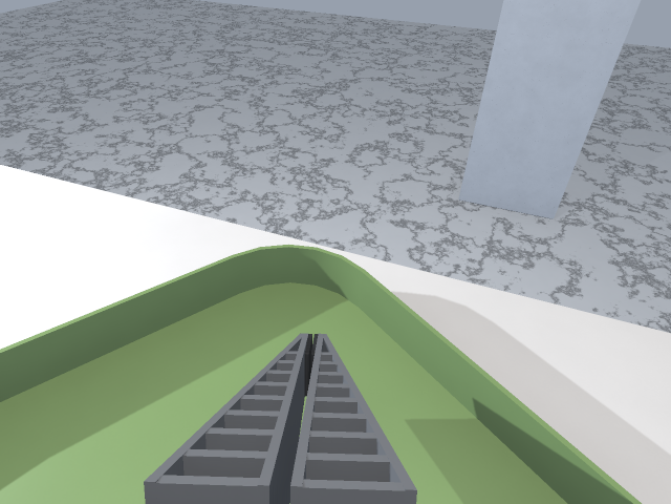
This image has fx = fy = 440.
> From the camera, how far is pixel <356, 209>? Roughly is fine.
about 1.7m
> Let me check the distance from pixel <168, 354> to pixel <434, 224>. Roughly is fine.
about 1.5m
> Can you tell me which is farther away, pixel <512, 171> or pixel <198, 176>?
pixel <198, 176>
